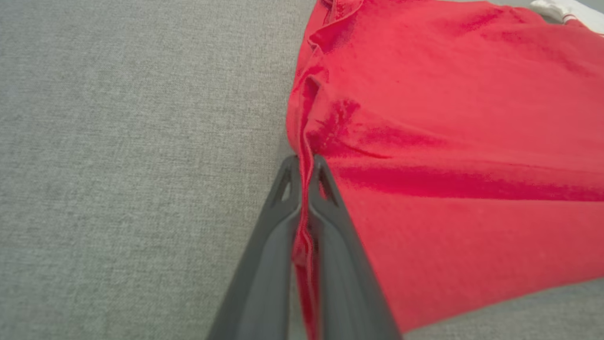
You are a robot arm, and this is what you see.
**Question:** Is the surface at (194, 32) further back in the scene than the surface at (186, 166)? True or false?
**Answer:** true

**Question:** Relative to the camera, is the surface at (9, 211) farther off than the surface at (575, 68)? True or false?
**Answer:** false

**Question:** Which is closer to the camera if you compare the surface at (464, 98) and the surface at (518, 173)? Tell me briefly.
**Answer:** Going with the surface at (518, 173).

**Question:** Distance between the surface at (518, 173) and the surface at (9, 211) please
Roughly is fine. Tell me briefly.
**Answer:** Looks like 25 centimeters.

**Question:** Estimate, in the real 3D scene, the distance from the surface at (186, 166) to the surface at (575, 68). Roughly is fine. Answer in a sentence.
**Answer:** They're about 30 centimeters apart.

